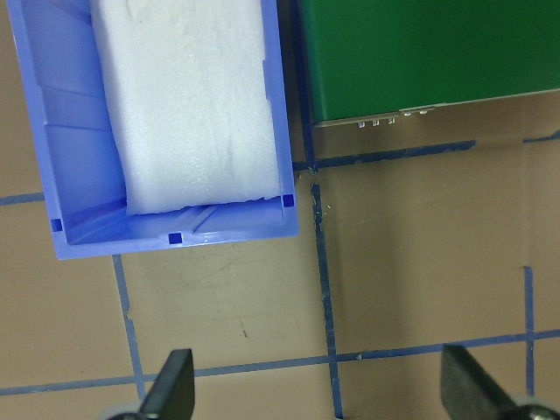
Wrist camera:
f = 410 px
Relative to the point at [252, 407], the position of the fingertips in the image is higher.
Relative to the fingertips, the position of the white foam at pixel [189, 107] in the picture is higher.
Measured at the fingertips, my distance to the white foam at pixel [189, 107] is 30.6 centimetres.
